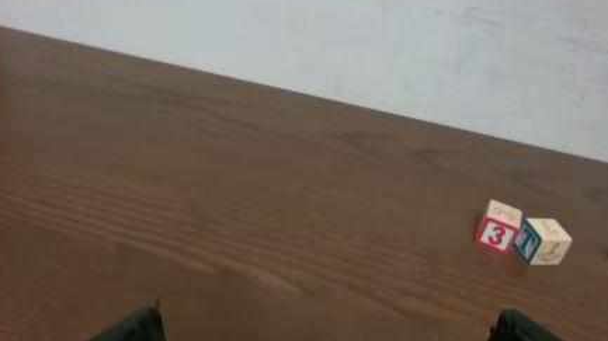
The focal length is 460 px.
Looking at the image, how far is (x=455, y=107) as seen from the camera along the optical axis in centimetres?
58.7

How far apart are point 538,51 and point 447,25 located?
115mm

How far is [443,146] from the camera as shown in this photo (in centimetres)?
54.9

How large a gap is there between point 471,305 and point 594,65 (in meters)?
0.37

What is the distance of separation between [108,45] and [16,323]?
46.4cm

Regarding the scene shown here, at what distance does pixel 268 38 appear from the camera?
591 mm

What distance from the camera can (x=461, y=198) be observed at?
0.46 m

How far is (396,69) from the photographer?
0.58 meters

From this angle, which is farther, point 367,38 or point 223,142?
point 367,38

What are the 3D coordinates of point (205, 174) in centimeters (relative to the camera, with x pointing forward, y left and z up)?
(42.9, 9.0, -0.4)

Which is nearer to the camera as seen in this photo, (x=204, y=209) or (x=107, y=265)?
(x=107, y=265)

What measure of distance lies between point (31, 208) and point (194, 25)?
33.4cm

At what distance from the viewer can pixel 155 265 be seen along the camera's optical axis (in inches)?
12.84

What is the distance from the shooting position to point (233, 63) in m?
0.62

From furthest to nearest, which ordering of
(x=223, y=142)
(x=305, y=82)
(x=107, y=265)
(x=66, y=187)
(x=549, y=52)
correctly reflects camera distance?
(x=305, y=82)
(x=549, y=52)
(x=223, y=142)
(x=66, y=187)
(x=107, y=265)

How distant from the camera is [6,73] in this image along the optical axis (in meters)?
0.54

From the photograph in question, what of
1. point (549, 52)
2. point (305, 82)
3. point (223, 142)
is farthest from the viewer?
point (305, 82)

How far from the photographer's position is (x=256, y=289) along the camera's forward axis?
320 mm

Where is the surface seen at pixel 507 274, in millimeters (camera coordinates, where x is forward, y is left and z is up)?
(370, -170, -87)

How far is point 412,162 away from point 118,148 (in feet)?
1.00

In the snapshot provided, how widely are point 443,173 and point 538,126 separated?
0.604 ft

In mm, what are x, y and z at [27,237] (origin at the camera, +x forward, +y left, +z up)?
(332, 195, -48)
